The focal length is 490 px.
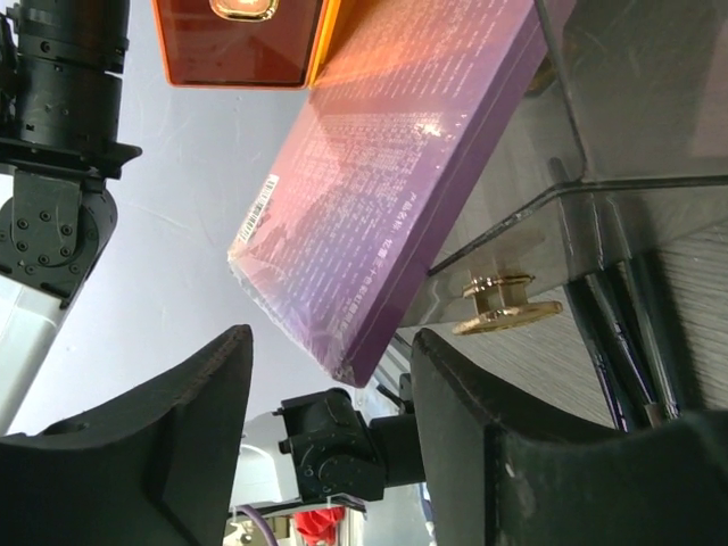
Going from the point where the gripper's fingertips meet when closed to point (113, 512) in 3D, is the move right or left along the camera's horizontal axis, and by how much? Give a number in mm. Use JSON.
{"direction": "left", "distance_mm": 19}

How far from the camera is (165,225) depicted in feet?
2.11

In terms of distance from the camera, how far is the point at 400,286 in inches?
5.34

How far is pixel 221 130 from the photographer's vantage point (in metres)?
0.64

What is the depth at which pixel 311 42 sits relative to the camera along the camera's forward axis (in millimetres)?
236

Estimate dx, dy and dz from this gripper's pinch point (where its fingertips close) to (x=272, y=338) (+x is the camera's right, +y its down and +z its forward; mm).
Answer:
(-126, 77, 576)

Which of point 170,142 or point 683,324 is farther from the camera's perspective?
point 170,142

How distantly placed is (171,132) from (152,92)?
0.169 feet

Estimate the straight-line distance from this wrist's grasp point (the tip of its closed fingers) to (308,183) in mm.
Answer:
81

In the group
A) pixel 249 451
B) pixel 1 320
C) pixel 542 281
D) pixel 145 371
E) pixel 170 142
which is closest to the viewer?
pixel 542 281

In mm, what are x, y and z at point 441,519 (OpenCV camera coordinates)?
(17, 55, 109)

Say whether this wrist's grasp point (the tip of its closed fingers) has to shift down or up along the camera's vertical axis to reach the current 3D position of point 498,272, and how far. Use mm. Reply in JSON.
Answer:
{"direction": "up", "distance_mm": 20}

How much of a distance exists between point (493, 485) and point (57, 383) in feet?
2.37

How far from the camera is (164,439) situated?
7.4 cm

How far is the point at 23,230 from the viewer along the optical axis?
27.9cm

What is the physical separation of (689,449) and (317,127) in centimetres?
20.7

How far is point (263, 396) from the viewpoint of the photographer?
734 millimetres

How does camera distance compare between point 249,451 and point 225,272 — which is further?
point 225,272

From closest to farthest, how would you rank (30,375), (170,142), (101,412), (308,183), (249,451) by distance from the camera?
(101,412) < (308,183) < (30,375) < (249,451) < (170,142)

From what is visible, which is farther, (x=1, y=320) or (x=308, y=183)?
(x=1, y=320)

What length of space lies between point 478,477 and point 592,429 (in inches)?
0.76

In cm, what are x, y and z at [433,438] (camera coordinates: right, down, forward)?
(1.6, 3.9, 11.5)

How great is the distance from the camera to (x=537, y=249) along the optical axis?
13.3cm

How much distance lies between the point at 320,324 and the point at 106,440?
3.65 inches

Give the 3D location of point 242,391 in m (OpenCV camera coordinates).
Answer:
(-0.033, 0.033, 0.133)

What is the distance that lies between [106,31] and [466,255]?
0.27 meters

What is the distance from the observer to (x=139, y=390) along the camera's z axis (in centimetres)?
9.3
